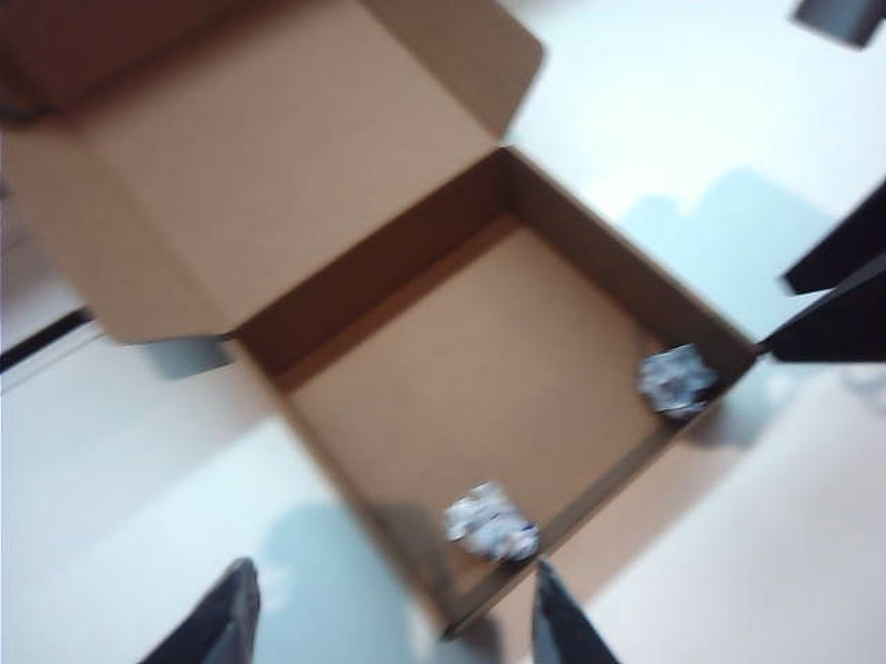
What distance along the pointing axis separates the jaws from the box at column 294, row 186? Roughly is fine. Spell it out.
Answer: Twenty-nine centimetres.
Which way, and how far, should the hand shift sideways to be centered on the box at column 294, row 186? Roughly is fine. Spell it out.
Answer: Left by nine centimetres.
